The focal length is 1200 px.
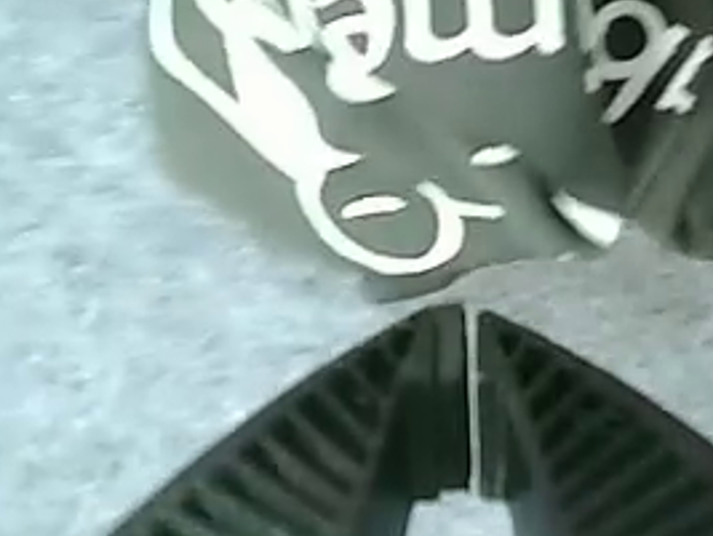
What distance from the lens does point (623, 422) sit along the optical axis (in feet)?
0.368

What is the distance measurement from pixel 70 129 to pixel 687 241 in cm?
14.0

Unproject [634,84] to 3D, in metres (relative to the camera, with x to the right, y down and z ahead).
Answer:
(0.040, -0.026, 0.169)

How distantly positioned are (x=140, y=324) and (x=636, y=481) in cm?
20.0

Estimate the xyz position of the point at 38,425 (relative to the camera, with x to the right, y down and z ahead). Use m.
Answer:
(-0.074, 0.036, 0.307)

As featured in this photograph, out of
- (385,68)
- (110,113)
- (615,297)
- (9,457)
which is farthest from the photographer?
(9,457)

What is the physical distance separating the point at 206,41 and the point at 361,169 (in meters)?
0.036

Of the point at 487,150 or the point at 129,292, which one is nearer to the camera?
the point at 487,150

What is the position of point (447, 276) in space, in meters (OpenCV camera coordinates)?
(0.016, 0.001, 0.210)

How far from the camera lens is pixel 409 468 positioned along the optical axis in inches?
4.79

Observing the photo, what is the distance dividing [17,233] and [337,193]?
0.378 feet

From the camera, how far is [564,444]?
11.0 cm

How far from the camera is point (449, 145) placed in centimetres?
16.6

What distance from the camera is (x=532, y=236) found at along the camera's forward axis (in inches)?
6.61

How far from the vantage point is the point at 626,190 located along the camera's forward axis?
161 mm

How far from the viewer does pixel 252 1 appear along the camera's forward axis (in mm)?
191

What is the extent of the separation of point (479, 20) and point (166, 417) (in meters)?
0.171

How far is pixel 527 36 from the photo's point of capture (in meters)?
0.146

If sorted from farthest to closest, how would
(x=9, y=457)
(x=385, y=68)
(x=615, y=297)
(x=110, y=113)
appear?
(x=9, y=457), (x=110, y=113), (x=615, y=297), (x=385, y=68)

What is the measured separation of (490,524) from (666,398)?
0.051 meters

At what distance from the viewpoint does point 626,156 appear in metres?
0.177

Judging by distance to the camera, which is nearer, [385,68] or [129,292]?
[385,68]

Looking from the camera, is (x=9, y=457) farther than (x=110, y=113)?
Yes
